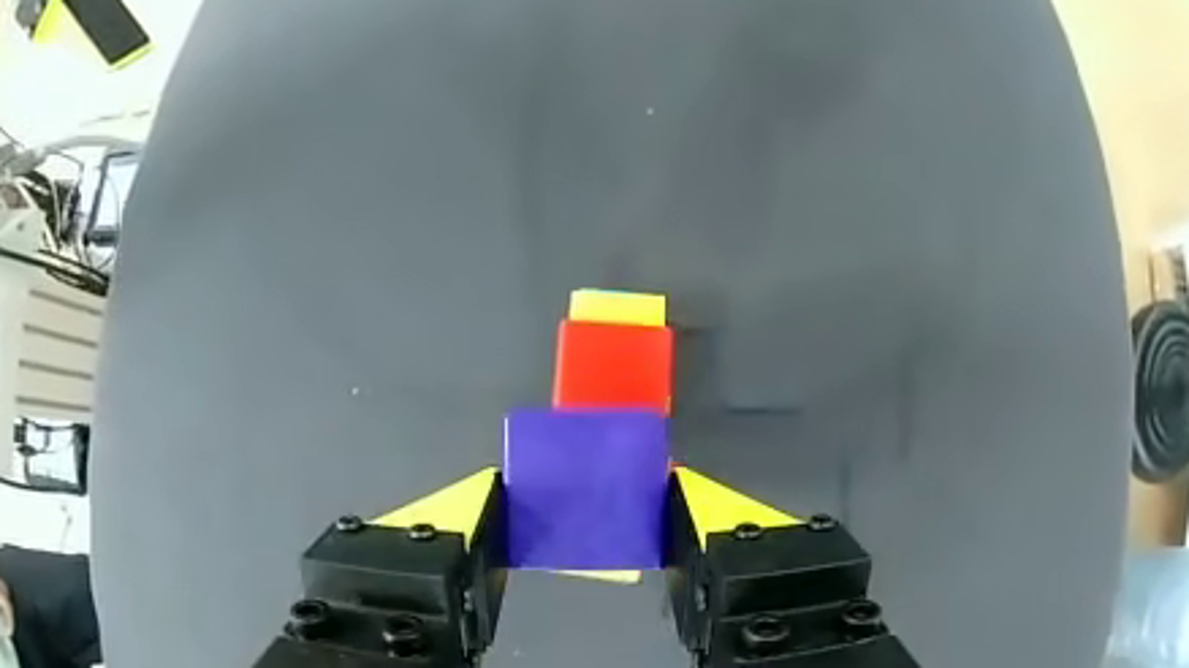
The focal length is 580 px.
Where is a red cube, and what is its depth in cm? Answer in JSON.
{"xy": [617, 367], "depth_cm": 14.7}
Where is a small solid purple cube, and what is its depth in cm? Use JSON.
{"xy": [584, 471], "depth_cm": 9.8}
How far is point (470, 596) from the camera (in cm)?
7.0
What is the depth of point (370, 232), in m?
0.286
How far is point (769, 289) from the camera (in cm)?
26.8
